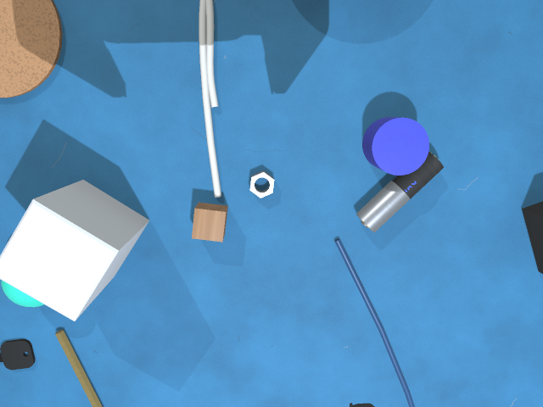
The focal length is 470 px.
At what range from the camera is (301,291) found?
352 mm

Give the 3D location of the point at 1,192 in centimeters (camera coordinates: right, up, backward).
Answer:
(-19.0, 0.8, -33.3)

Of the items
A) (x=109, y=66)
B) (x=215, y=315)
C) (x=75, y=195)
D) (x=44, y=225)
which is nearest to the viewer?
(x=44, y=225)

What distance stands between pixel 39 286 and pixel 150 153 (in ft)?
0.371

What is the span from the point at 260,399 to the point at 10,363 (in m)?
0.190

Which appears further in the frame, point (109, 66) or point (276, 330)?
point (276, 330)

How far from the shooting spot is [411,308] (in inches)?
14.04

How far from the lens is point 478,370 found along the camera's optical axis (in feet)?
1.206

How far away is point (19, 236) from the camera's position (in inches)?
10.23

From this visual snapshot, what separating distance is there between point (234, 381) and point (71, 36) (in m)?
0.273

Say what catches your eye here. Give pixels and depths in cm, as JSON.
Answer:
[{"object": "cube", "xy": [209, 221], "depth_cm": 31.8}, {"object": "battery", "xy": [398, 193], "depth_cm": 32.1}, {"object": "cylinder", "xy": [395, 145], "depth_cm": 30.3}, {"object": "block", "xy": [69, 247], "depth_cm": 26.2}, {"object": "key", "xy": [17, 354], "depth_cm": 35.3}, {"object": "nut", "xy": [265, 192], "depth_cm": 32.8}]

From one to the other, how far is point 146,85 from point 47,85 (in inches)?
2.60

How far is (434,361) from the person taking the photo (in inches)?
14.39

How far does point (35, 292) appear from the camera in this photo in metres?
0.266

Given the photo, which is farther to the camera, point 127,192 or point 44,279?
point 127,192

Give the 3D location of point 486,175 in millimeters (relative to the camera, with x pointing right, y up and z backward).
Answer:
(154, 20, -338)

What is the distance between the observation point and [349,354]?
0.363 metres

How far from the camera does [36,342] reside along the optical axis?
1.164ft
